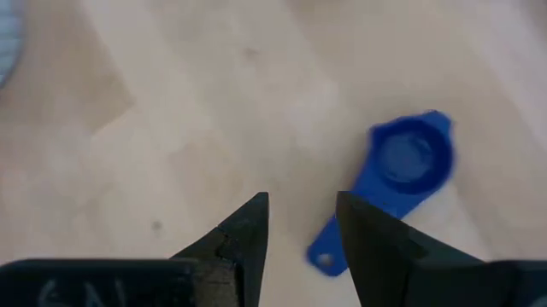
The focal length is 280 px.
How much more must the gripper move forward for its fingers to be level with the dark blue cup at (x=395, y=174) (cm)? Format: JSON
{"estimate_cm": 7.5}
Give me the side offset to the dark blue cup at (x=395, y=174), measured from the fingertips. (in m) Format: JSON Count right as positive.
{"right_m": 0.072}
